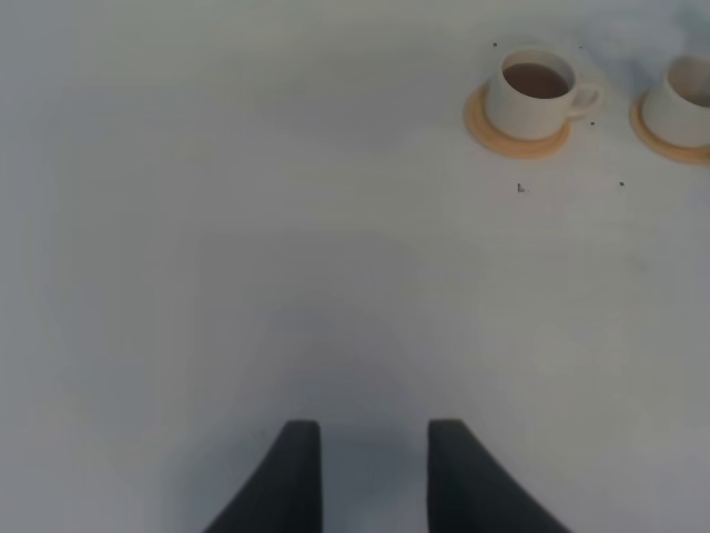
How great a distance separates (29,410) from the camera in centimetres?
35.8

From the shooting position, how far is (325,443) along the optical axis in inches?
13.86

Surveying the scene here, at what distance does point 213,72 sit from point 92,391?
9.77 inches

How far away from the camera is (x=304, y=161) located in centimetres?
45.3

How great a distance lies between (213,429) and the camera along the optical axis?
0.356 meters

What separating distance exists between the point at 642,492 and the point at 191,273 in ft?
0.899

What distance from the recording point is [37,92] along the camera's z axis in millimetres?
475

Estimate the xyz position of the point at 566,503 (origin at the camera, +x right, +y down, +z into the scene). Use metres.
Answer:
(0.107, 0.121, 0.343)

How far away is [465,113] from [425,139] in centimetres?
4.1

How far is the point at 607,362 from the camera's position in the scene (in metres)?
0.384

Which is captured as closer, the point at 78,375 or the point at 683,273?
the point at 78,375

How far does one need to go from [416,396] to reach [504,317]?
74 millimetres

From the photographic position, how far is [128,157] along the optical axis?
449mm

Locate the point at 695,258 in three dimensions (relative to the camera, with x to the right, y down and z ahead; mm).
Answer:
(213, -3, 425)

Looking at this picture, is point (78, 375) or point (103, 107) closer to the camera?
point (78, 375)

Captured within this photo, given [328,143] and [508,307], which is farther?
[328,143]

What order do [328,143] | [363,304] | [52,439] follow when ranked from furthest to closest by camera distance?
[328,143] → [363,304] → [52,439]

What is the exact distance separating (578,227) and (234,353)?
0.754 feet

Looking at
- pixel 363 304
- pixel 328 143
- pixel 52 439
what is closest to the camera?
pixel 52 439

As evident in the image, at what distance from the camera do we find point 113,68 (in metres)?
0.492

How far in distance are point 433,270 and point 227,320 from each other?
12.6 centimetres

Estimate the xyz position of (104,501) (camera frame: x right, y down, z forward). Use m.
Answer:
(-0.123, 0.117, 0.336)

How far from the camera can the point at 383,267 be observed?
0.411m
